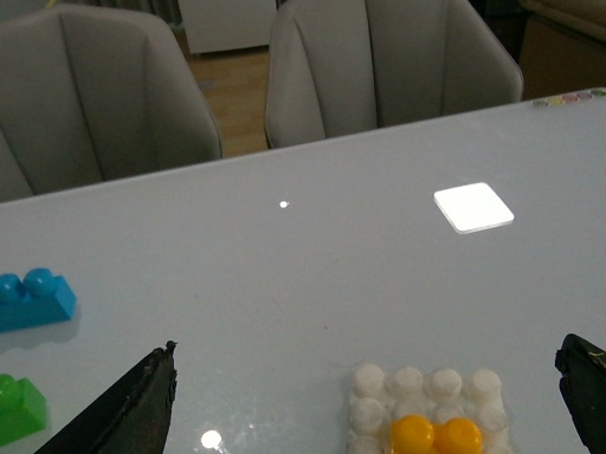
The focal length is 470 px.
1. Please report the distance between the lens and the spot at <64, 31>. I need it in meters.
Roughly 0.84 m.
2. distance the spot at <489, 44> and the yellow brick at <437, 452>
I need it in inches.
Somewhere around 32 in.
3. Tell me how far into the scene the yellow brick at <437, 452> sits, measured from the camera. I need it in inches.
Close to 12 in.
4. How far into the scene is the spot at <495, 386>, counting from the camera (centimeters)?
Close to 37 cm.
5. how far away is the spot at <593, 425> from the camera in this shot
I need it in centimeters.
It's about 9 cm away.
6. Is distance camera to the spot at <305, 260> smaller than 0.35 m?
no
